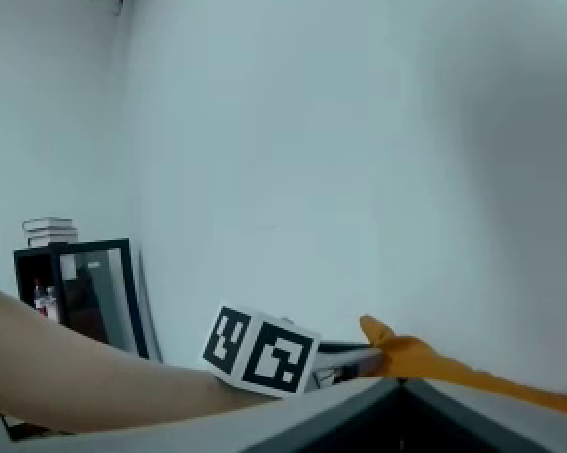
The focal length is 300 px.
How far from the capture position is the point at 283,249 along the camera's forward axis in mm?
640

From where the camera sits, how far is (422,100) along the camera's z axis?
0.374 meters

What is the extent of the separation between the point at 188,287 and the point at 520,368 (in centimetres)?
101.5

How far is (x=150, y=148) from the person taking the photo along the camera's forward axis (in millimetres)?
1326

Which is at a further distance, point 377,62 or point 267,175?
point 267,175

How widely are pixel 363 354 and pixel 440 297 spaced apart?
0.138 meters

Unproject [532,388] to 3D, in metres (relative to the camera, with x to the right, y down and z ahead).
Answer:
(0.300, 0.220, 0.267)

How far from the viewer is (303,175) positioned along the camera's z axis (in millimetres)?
576

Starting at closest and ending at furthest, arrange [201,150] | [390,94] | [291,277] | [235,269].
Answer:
[390,94]
[291,277]
[235,269]
[201,150]

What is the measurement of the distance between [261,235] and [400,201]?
1.183 ft

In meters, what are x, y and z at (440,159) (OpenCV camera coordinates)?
(0.205, -0.093, 0.360)

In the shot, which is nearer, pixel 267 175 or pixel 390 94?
pixel 390 94

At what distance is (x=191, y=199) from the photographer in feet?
3.240

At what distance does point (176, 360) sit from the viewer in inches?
53.07

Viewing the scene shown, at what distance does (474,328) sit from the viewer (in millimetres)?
335

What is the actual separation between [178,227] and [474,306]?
0.983 metres

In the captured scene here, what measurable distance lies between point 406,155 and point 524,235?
0.659 ft

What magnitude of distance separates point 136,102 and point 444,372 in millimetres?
1756

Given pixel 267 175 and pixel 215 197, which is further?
pixel 215 197

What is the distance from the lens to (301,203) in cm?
58.5

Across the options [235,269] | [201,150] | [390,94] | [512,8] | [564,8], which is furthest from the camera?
[201,150]

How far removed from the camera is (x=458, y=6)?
0.317 metres

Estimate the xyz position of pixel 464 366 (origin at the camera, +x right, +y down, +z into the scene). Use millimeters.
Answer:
(237, 202, 341)
